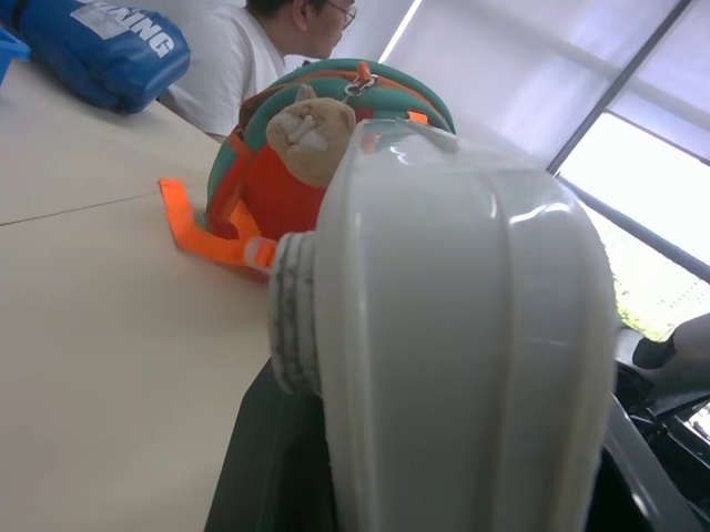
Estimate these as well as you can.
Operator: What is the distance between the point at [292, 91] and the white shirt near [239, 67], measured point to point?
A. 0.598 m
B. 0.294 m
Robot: A
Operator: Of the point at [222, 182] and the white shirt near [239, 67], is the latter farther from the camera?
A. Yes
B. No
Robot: A
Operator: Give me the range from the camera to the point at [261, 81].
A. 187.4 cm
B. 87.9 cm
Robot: B
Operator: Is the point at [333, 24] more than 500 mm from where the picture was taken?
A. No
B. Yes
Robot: B
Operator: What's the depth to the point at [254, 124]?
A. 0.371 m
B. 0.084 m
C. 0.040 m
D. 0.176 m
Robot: A
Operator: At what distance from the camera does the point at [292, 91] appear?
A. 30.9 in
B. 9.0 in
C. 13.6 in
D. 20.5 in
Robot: C
